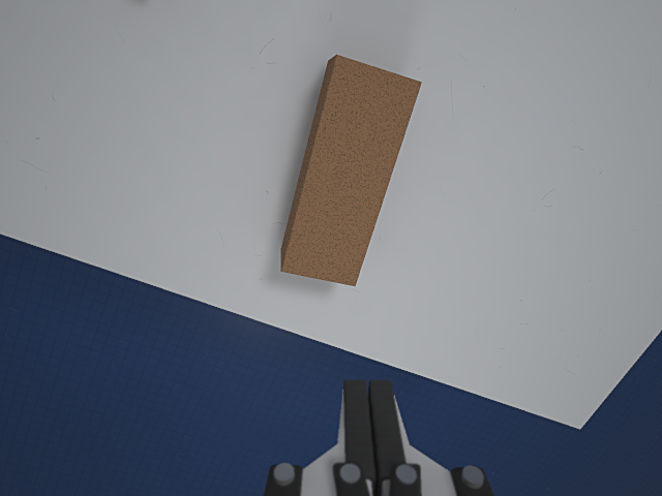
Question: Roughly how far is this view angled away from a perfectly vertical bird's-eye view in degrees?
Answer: 22

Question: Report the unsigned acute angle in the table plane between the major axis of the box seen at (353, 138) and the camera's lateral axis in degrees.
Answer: 74

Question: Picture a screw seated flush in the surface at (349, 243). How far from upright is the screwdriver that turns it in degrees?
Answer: 0

